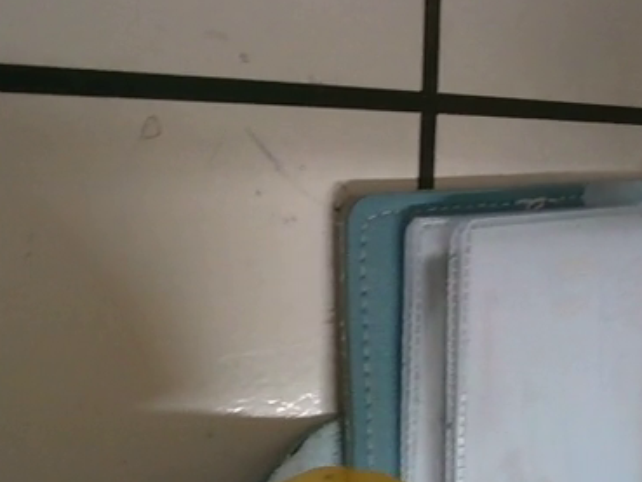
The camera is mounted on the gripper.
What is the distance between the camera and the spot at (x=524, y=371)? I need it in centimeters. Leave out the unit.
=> 13.3
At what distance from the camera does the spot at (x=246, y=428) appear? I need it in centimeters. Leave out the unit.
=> 11.9
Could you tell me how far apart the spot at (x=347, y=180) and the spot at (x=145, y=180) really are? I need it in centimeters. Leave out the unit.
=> 3.6
